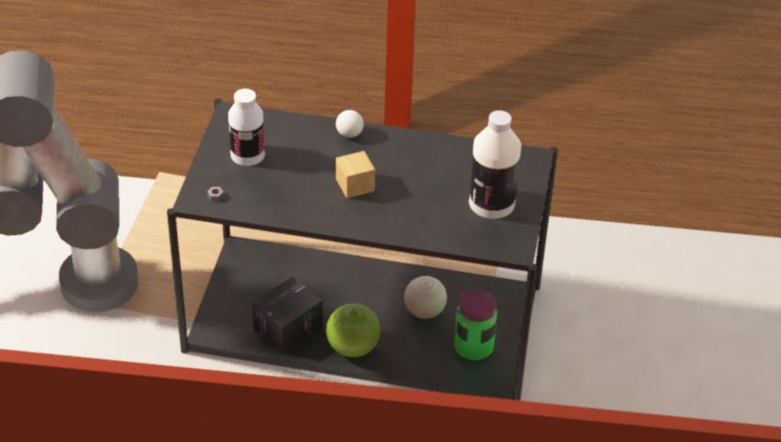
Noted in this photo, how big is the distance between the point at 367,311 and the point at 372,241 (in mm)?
227

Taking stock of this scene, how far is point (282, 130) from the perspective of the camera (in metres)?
2.398

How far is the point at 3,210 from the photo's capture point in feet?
7.895

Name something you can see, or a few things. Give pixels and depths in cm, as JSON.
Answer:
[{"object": "jar", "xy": [475, 325], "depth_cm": 239.7}, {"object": "ball", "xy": [349, 123], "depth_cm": 236.0}]

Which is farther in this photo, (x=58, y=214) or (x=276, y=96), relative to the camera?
(x=276, y=96)

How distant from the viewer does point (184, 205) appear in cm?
227.3

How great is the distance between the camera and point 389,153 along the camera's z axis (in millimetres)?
2366

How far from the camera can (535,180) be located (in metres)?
2.330

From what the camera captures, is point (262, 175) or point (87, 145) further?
point (87, 145)

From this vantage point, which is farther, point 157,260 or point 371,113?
point 371,113

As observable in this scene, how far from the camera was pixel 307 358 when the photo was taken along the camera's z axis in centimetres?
245.1

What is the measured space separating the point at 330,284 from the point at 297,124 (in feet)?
0.978

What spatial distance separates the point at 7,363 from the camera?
194.9cm

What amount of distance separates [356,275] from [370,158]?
11.46 inches

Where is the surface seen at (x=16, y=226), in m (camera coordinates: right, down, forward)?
(-0.573, 0.008, 2.432)

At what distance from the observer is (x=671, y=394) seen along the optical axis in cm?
243.3

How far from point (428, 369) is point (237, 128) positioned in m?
0.481

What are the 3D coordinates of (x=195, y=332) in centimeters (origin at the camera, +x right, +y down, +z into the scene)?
(-30.4, 17.5, 248.4)
